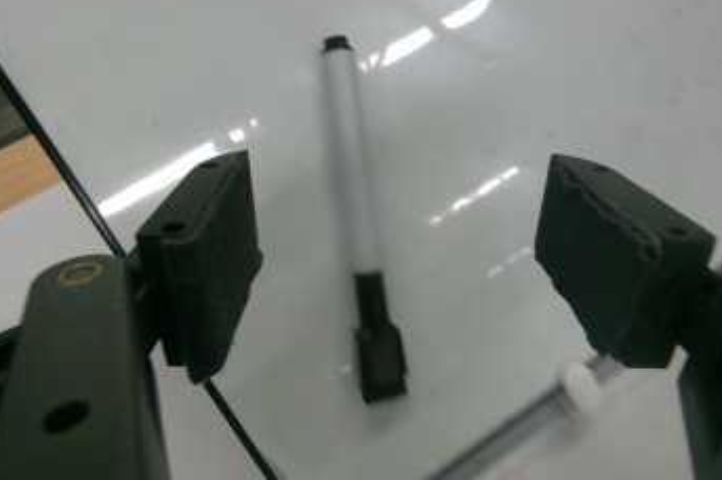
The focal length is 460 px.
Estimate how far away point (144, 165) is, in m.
0.138
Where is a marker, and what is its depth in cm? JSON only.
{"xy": [358, 213], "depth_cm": 15.4}
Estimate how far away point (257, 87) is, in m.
0.146
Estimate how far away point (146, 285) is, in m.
0.076
